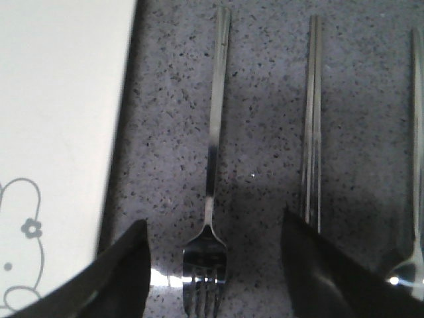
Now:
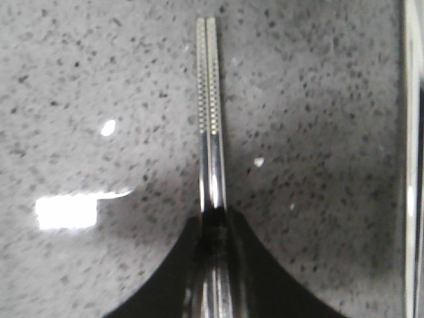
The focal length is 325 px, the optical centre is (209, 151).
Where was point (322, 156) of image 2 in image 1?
[363, 111]
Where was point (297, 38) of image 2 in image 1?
[353, 43]
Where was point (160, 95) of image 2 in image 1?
[270, 60]
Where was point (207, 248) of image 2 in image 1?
on the gripper
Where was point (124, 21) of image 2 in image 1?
[257, 18]
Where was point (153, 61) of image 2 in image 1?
[269, 41]
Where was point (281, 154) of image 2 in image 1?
[338, 106]
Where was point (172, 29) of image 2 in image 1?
[283, 26]
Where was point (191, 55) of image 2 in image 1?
[292, 41]
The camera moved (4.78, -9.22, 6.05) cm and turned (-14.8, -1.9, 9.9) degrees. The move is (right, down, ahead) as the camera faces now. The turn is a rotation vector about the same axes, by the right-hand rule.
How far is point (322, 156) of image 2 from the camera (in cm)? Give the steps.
In image 1: (363, 111)
Lens distortion: small
Without the rotation = (363, 111) rotated by (14.8, 1.9, -9.9) degrees = (372, -11)
Parallax in y = -11 - 156 = -167 px
Pixels from centre = -11 - 151 = -162 px
Depth = (focal length * move down - pixels from centre * move ahead) / parallax = (325 * (-9.22) - (-162) * 6.05) / (-167) = (-2996.5 - (-980.1)) / (-167) = -2016.4 / (-167) = 12.1 cm
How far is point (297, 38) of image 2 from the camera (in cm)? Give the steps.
In image 1: (353, 43)
Lens distortion: small
Without the rotation = (353, 43) rotated by (14.8, 1.9, -9.9) degrees = (356, -94)
Parallax in y = -94 - 38 = -132 px
Pixels from centre = -94 - 151 = -245 px
Depth = (focal length * move down - pixels from centre * move ahead) / parallax = (325 * (-9.22) - (-245) * 6.05) / (-132) = (-2996.5 - (-1482.25)) / (-132) = -1514.25 / (-132) = 11.5 cm
